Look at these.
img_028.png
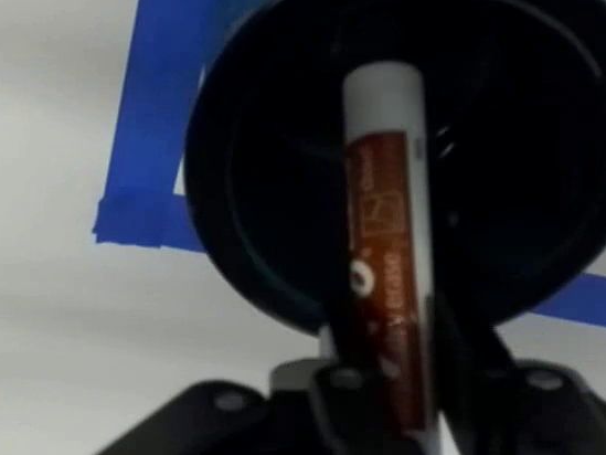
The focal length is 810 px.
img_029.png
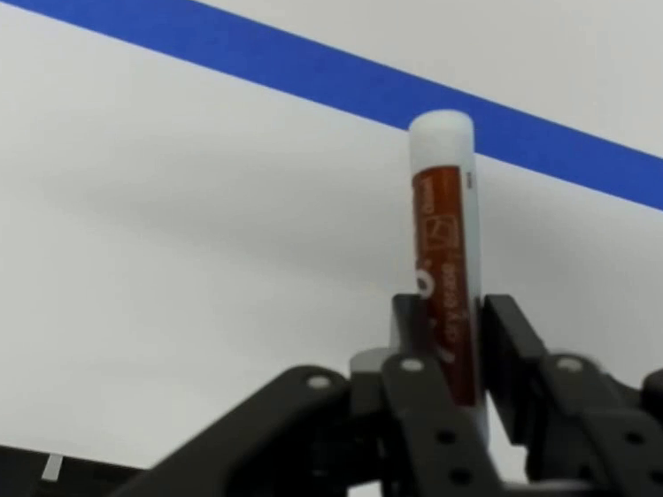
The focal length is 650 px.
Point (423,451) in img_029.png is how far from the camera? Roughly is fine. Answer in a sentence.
From the lens, point (423,451) in img_029.png is about 0.09 metres away.

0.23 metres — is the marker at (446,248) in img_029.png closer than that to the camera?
Yep

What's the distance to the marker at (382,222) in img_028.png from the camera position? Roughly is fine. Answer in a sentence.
The marker at (382,222) in img_028.png has a depth from the camera of 0.17 metres.

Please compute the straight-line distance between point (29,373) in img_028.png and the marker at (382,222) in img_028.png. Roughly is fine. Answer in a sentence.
Measured in 3D, the distance from point (29,373) in img_028.png to the marker at (382,222) in img_028.png is 0.22 metres.

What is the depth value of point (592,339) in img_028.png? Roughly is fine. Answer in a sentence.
The range from the camera to point (592,339) in img_028.png is 0.36 metres.

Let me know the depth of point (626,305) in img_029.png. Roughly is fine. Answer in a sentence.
By my estimate, point (626,305) in img_029.png is 0.36 metres from the camera.

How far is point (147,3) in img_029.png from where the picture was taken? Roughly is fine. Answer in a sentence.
From the lens, point (147,3) in img_029.png is about 0.26 metres away.

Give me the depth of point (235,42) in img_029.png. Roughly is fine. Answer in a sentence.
Looking through the camera, point (235,42) in img_029.png is about 0.27 metres away.

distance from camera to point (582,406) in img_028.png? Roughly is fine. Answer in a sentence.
The distance between the lens and point (582,406) in img_028.png is 0.12 metres.

